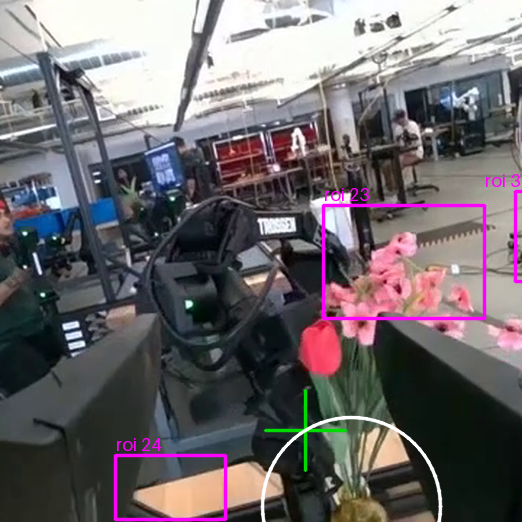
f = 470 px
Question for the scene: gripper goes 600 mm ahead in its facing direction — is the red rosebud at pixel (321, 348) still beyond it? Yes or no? no
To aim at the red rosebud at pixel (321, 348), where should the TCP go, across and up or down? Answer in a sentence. Aiming the tool tip at the red rosebud at pixel (321, 348) without moving forward requires 84 mm to the right and 174 mm down.
